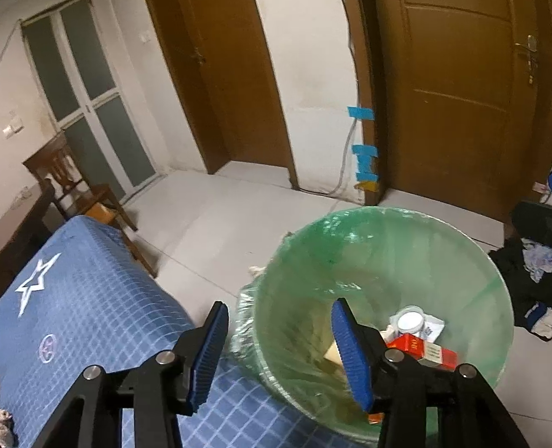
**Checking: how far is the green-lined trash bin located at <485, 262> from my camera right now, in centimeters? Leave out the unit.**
20.0

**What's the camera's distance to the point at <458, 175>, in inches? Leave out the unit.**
44.6

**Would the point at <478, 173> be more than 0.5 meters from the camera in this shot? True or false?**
True.

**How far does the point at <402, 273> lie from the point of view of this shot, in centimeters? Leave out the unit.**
30.5

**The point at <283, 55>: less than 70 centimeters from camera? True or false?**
False.

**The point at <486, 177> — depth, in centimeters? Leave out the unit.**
101.5

